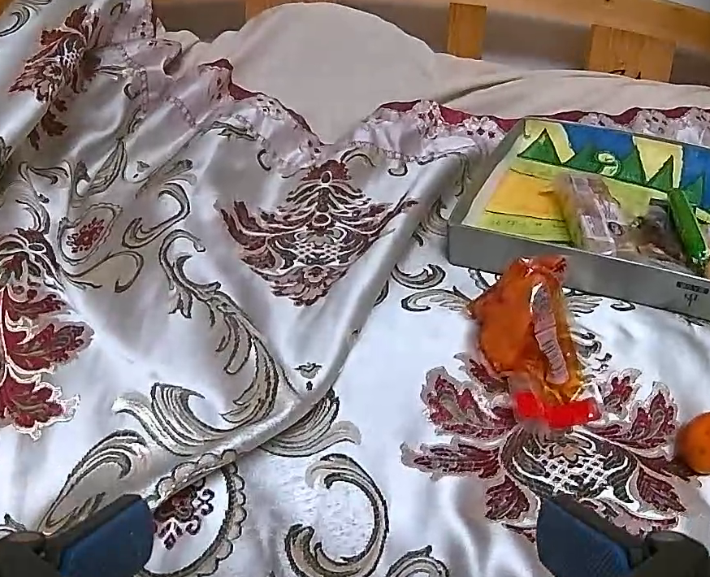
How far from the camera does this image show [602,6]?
668mm

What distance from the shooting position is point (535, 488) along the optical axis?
27.7cm

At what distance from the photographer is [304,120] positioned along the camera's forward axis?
0.619 meters

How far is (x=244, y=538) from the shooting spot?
229mm

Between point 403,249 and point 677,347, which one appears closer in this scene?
point 677,347

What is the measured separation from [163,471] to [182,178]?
0.266 meters

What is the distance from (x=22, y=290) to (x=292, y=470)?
0.583 ft

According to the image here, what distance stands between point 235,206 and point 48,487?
0.933 ft

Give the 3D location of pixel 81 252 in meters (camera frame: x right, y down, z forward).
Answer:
(-0.200, -0.030, 0.412)

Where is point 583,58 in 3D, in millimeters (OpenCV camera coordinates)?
(299, -309, 718)

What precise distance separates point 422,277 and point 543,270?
0.396 feet

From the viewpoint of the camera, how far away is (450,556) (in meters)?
0.240

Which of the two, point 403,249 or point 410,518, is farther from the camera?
point 403,249

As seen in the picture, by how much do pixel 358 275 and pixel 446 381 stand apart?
0.095 metres

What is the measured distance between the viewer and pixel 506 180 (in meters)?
0.553

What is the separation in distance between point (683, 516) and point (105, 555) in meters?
0.267

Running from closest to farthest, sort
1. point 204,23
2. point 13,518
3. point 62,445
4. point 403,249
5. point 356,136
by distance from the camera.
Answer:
1. point 13,518
2. point 62,445
3. point 403,249
4. point 356,136
5. point 204,23

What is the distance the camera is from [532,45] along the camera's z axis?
720 millimetres

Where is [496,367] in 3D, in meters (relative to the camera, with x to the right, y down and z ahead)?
(0.079, 0.043, 0.328)

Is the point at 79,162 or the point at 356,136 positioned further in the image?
the point at 356,136

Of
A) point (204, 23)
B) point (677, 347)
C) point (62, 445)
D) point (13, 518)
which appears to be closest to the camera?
point (13, 518)

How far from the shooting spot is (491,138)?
603mm

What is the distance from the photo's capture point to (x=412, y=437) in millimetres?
300
